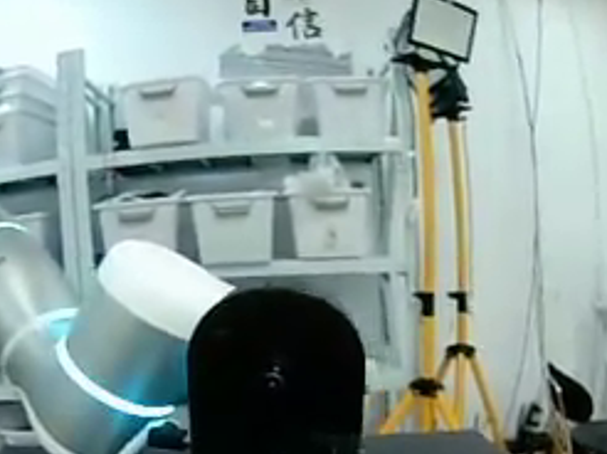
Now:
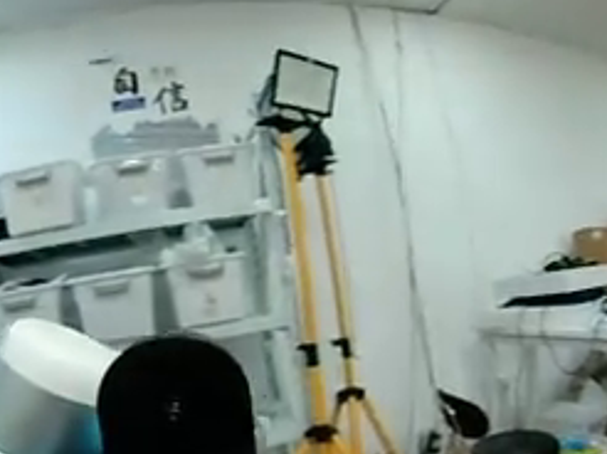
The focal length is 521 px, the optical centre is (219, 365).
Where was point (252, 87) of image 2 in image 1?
[389, 22]
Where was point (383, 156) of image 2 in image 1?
[517, 111]
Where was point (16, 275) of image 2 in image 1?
[134, 186]
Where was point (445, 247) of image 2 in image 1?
[572, 215]
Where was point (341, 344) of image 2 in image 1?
[458, 297]
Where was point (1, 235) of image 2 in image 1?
[121, 146]
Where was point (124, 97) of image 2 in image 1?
[255, 18]
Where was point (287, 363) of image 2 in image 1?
[401, 309]
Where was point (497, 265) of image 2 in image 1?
out of view
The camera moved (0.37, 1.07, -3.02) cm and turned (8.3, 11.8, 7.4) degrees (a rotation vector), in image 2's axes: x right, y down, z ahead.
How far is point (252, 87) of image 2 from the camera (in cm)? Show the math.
In image 1: (389, 22)
Lens distortion: too large to triangulate
Estimated depth ≈ 223.8 cm
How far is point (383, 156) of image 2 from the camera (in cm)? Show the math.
In image 1: (517, 111)
Lens distortion: too large to triangulate
Estimated depth ≈ 234.2 cm
